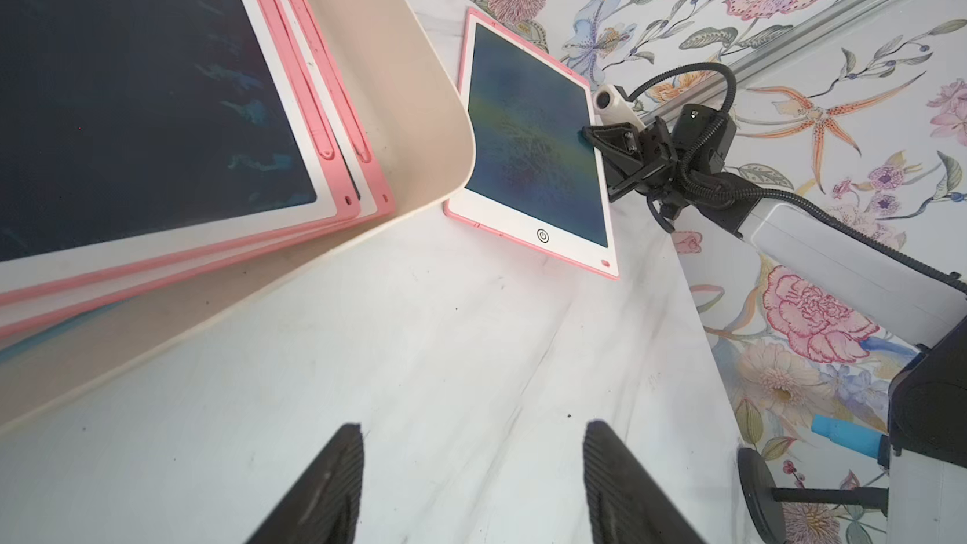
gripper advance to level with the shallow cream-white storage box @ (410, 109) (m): 0.196
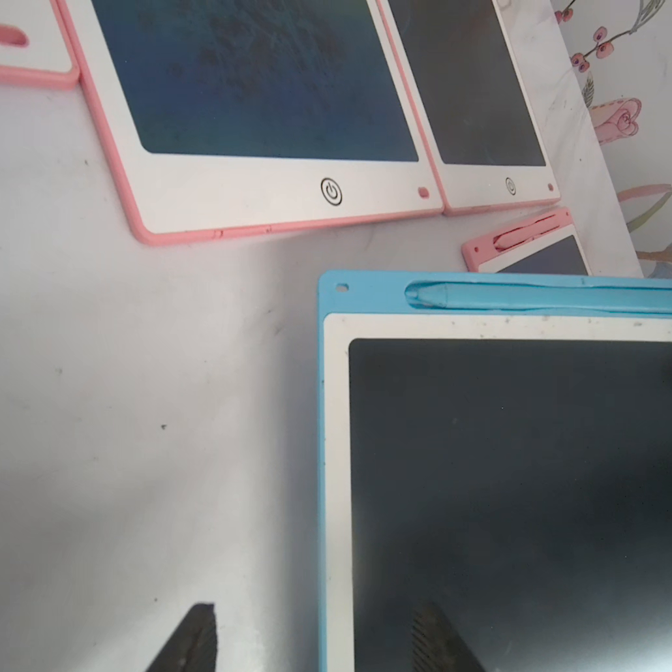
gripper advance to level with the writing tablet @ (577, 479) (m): 0.061
